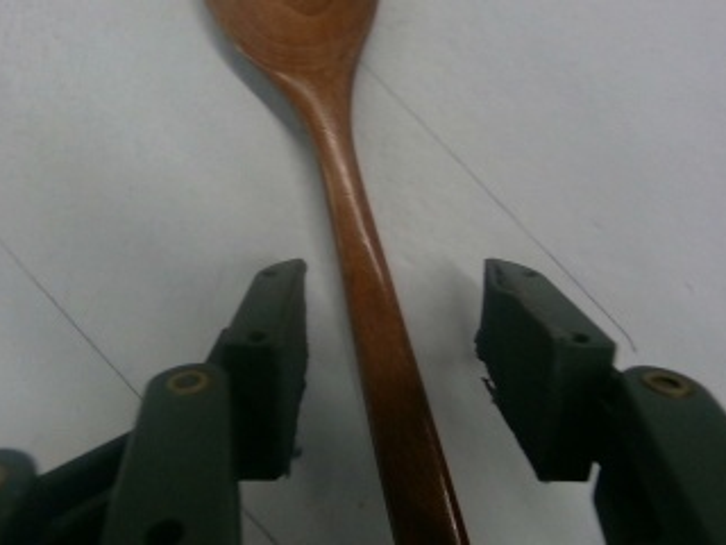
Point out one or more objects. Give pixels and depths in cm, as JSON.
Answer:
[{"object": "brown wooden spoon", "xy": [359, 244], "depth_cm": 9.9}]

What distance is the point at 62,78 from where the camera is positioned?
0.118m

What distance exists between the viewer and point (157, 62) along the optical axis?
11.9 centimetres

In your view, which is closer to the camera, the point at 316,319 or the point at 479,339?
the point at 479,339

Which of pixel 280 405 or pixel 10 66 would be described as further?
pixel 10 66

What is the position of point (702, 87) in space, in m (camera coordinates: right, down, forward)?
(0.085, -0.047, 0.125)

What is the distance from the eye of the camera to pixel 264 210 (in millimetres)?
119

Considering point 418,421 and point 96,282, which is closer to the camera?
point 418,421

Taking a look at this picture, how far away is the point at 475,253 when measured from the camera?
122mm

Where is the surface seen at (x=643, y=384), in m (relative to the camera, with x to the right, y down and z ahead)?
(0.038, 0.015, 0.067)

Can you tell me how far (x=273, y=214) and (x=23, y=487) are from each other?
79mm

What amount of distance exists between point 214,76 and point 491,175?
0.072 metres

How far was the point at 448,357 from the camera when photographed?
120mm

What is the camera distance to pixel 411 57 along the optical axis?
12.2cm

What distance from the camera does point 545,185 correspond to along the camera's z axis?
123 mm

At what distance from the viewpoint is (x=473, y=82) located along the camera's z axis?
0.403 feet

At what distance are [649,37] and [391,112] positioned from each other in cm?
6.8

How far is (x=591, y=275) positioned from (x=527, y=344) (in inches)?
2.22
